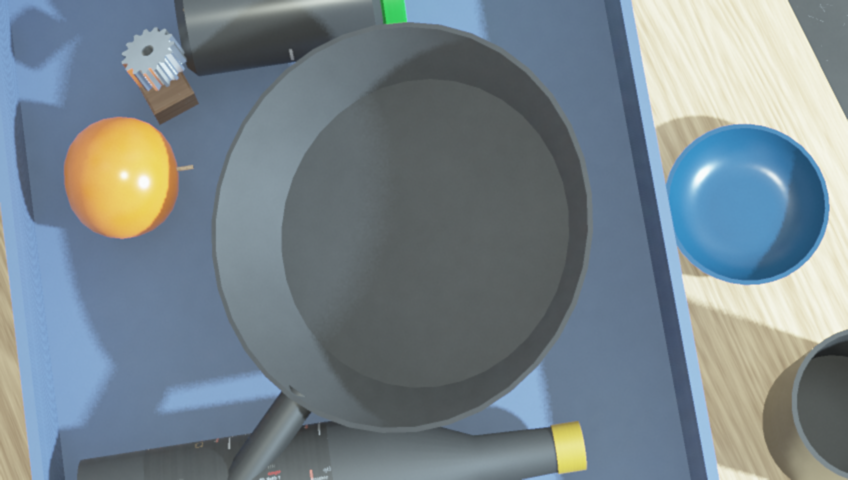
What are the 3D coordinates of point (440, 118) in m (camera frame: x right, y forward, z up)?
(0.010, 1.188, 0.073)

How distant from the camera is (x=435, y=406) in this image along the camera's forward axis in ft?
3.765

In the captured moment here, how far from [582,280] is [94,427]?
341 mm

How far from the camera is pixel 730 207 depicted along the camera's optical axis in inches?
49.89

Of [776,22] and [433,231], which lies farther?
[776,22]

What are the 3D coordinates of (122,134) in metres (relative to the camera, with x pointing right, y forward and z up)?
(-0.184, 1.208, 0.065)

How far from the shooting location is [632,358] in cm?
124.9

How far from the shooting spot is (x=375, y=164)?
3.940ft

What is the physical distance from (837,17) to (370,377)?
975mm

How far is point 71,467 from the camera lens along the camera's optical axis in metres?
1.238

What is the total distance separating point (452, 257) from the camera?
117.7 cm

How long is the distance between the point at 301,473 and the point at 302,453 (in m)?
0.013

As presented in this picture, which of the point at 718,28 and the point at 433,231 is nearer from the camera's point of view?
the point at 433,231

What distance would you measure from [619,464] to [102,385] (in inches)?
12.96

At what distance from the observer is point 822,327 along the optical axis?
4.119 feet

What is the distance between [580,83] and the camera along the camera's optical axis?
128.5 centimetres
